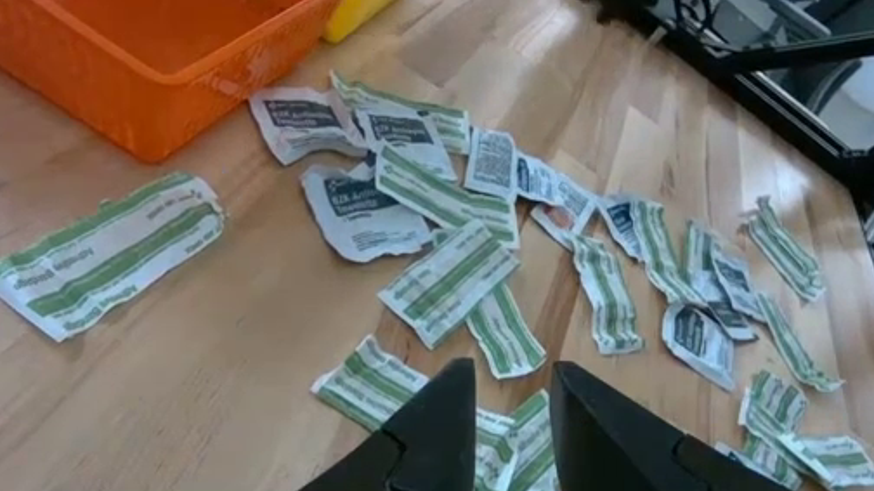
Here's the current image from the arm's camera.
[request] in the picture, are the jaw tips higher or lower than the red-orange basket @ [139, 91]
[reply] lower
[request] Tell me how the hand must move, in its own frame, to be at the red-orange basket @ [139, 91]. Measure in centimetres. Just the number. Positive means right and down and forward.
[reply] (-11.9, -5.6, 10.3)
